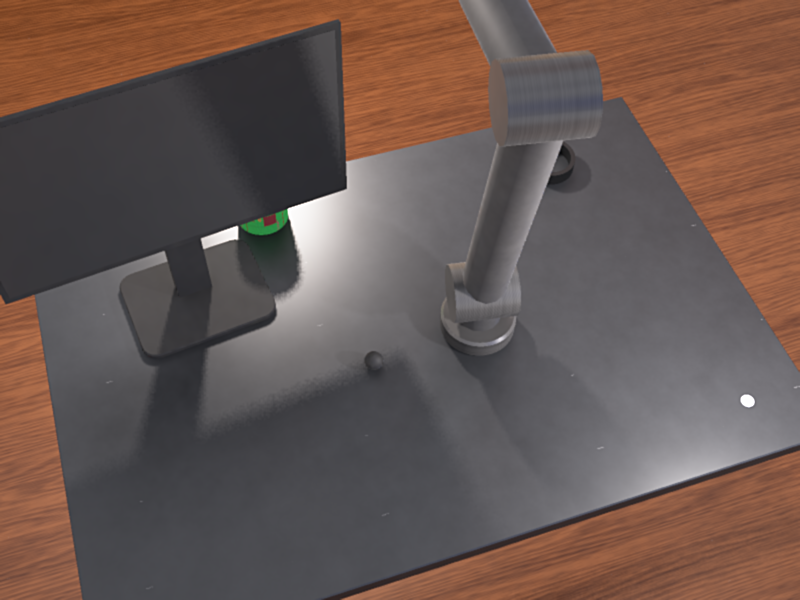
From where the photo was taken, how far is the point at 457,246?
166.9 centimetres

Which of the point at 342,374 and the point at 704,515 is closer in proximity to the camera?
the point at 342,374

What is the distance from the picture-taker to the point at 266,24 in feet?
10.79

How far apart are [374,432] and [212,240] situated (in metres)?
0.45

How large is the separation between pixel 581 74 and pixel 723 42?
2.53 m

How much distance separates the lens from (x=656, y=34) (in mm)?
3298

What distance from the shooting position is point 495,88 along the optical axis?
3.382ft

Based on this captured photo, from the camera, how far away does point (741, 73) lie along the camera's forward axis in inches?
125.95

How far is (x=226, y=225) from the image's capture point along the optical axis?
1.49m

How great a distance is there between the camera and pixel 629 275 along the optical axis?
64.64 inches

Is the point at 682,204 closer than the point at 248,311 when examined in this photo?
No

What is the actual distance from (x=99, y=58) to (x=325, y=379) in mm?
2071

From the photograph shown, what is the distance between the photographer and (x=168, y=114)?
1267mm

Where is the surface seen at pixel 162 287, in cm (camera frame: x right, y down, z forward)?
(-38.3, -2.0, 159.8)

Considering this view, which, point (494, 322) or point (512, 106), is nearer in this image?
point (512, 106)

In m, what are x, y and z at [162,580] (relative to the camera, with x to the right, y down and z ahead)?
(-0.321, 0.379, 1.339)

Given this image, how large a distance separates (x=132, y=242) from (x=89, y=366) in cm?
23.0
